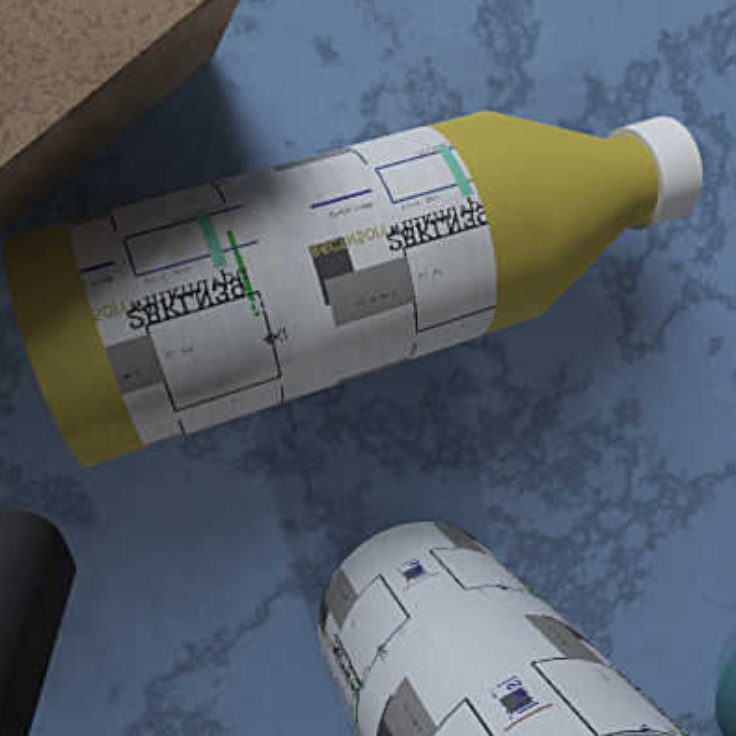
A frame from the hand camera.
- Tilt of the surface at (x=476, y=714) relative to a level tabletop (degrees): 90
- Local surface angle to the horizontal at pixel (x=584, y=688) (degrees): 90
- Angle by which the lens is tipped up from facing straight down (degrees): 19
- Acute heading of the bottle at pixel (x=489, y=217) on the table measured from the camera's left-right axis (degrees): 15
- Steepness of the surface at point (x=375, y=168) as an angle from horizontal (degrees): 50
